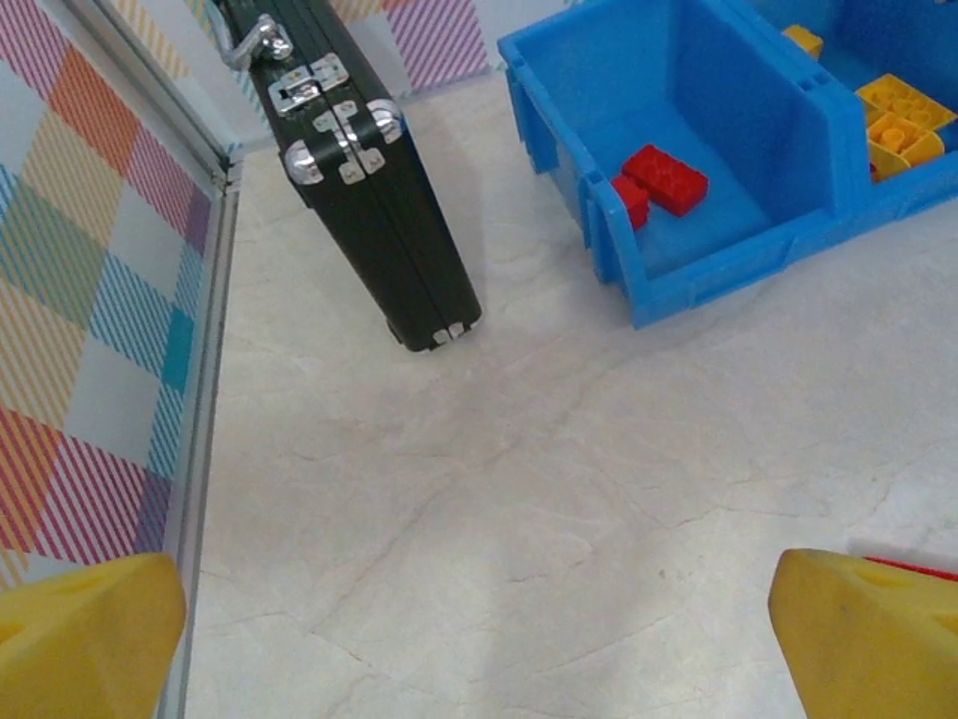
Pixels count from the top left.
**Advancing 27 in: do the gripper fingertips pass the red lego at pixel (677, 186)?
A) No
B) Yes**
B)

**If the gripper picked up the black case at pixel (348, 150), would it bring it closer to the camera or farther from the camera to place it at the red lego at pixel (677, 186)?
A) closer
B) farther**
B)

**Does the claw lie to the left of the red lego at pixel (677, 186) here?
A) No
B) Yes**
B)

